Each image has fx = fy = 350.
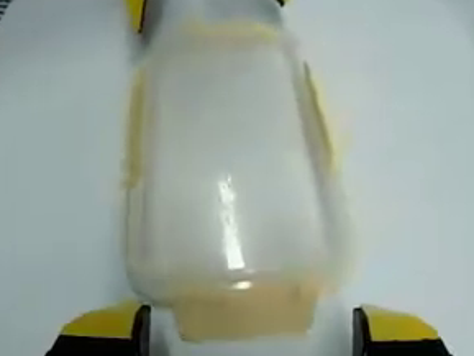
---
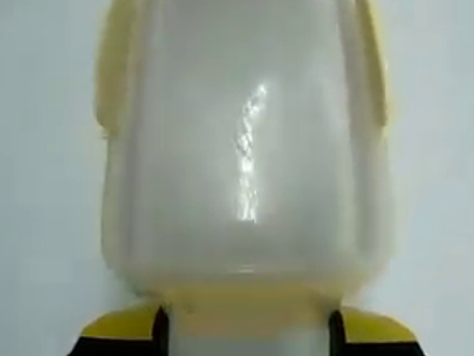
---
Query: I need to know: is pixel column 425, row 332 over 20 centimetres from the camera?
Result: no
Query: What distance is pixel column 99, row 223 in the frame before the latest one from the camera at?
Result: That's 17.2 centimetres.
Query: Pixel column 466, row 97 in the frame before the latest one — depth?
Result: Pixel column 466, row 97 in the frame before the latest one sits about 22.1 centimetres away.
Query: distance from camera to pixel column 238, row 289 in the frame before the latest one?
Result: It's roughly 15.6 centimetres from the lens.
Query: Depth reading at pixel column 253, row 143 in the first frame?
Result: Pixel column 253, row 143 in the first frame sits about 19.7 centimetres away.
